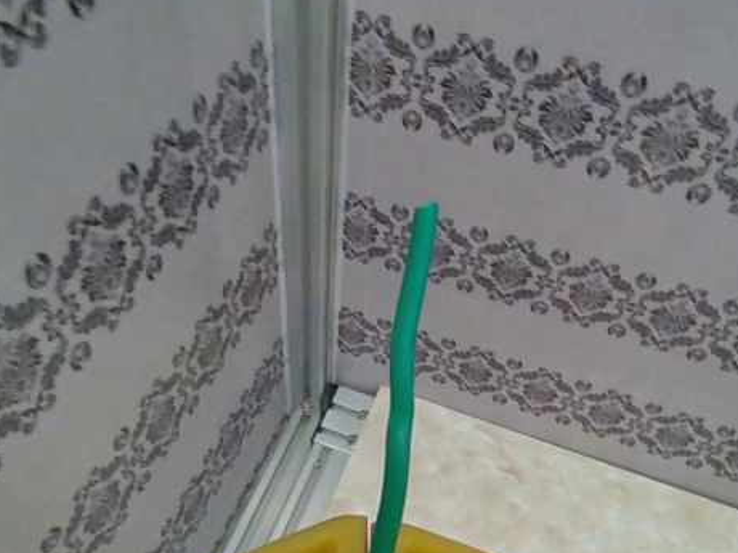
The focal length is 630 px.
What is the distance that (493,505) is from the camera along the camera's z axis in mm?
559

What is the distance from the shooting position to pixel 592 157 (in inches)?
15.28

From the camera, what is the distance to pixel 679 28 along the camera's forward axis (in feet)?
1.062

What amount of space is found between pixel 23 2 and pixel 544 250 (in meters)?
0.347

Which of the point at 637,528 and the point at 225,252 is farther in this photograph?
the point at 637,528

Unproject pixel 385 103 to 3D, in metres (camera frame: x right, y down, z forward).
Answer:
(0.011, -0.110, 0.410)

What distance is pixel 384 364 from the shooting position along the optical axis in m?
0.609

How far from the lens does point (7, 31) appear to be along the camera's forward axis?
0.195 meters

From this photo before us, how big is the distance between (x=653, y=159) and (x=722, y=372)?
197 millimetres

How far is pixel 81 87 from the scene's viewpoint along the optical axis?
23.2 cm

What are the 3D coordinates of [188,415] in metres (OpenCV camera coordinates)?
(-0.120, 0.093, 0.413)

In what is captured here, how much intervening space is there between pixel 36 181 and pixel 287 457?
44.3 centimetres

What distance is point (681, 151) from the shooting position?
366 millimetres

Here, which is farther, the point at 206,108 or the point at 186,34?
the point at 206,108

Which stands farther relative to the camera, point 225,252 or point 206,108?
point 225,252

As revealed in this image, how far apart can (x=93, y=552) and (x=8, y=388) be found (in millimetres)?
151

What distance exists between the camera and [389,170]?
0.447 m

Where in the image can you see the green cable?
(401,364)
